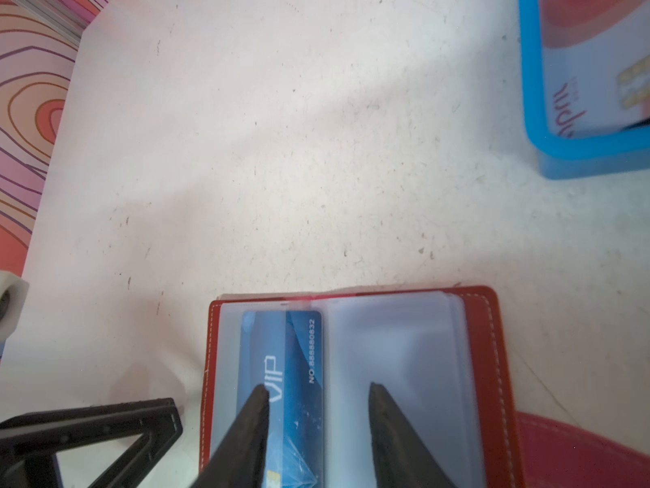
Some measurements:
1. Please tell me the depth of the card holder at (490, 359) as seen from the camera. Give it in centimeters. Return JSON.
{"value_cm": 10}
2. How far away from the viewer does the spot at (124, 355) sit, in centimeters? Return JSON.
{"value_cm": 22}
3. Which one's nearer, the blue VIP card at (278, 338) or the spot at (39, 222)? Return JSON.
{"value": "blue VIP card at (278, 338)"}
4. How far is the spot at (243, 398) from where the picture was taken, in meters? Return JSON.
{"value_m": 0.15}
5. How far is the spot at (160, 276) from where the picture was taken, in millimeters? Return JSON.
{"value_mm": 220}
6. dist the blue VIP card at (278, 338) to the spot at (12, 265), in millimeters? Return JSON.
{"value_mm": 568}
